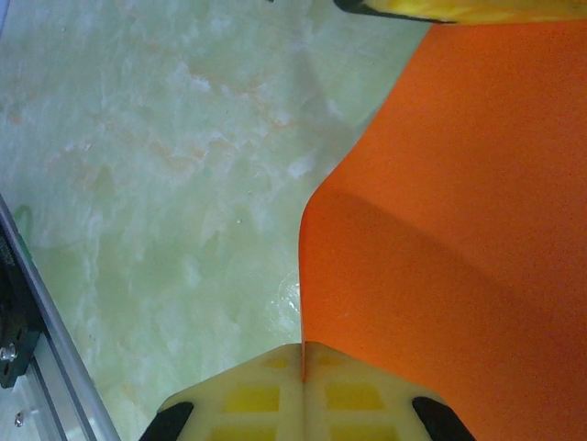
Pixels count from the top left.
Please tell me the depth of pixel column 461, row 346 as seen from the camera. (Unit: cm)
10.1
Could you estimate how far pixel column 201, row 208 is from the camera? (Unit: cm)
17.6
Depth to pixel column 324, row 340, please. (Unit: cm)
12.8
Pixel column 245, row 42 or pixel column 404, row 340, farther from camera?
pixel column 245, row 42
Which has the larger depth value, pixel column 178, row 27 or pixel column 429, row 217?
pixel column 178, row 27
